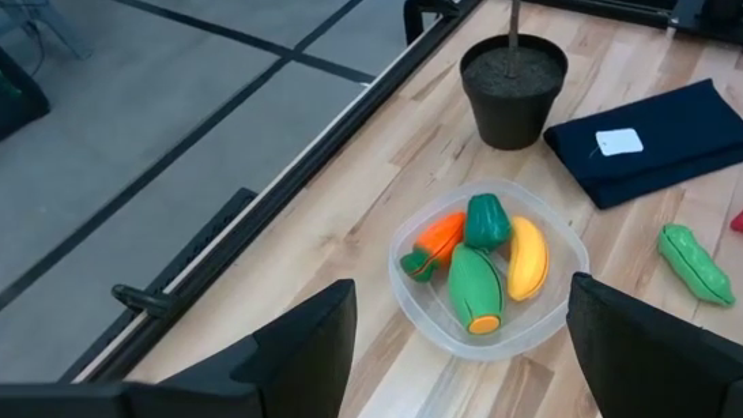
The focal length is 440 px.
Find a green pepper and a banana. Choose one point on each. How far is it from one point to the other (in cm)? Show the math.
Green pepper: pixel (705, 278), depth ≈ 40.4 cm
Banana: pixel (530, 253), depth ≈ 42.8 cm
Offset in the image plane ≈ 15.9 cm
Depth offset = 42.8 − 40.4 = 2.4 cm
Straight-line distance = √(offset in the image plane² + depth offset²) = √(15.9² + 2.4²) = 16.1 cm
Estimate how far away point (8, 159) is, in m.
2.004
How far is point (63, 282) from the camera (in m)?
1.559
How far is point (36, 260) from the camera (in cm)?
163.4
